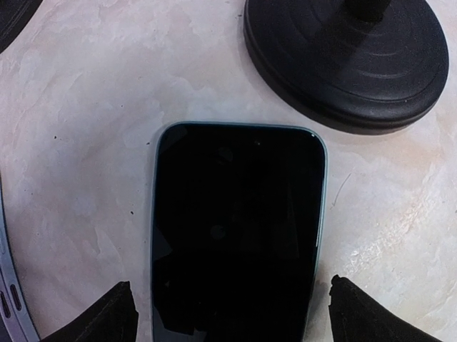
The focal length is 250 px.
Aligning the claw with the phone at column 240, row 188 in the tool frame takes 0.3 cm right and 3.7 cm up.
The axial distance from the jaws to the phone is 2.5 cm.
